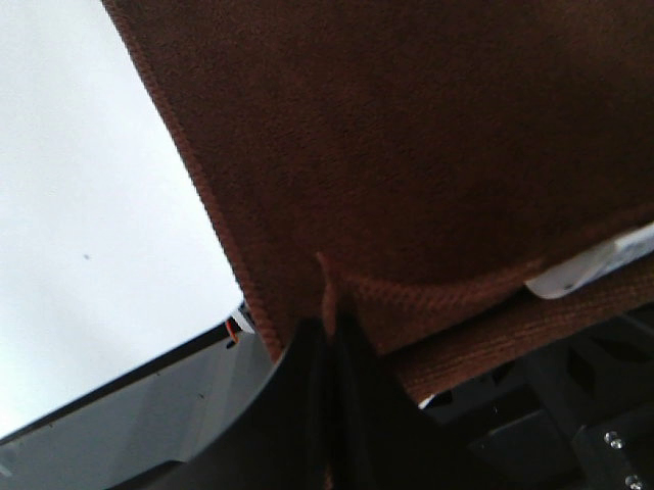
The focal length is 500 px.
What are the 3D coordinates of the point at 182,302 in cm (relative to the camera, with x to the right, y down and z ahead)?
(-8.2, 4.6, 28.9)

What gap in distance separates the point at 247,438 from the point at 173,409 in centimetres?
84.4

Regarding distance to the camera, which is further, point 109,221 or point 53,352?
point 53,352

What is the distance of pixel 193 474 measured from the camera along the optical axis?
0.062 metres

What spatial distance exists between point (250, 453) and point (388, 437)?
0.063ft

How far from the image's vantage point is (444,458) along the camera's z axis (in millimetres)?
65

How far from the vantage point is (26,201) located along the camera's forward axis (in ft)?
0.869

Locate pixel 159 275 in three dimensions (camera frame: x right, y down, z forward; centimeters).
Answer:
(-9.2, 2.9, 28.2)

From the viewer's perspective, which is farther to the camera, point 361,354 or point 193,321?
point 193,321

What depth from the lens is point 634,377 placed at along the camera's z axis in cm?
31.5

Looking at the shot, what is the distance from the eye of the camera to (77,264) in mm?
279

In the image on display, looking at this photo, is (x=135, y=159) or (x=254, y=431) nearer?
(x=254, y=431)

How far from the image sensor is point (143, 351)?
302mm

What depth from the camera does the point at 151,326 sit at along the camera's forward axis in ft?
0.968

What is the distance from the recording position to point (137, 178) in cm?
26.1

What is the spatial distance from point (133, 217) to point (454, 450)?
0.776 feet

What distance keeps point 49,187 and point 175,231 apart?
0.217 ft

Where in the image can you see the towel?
(409,134)
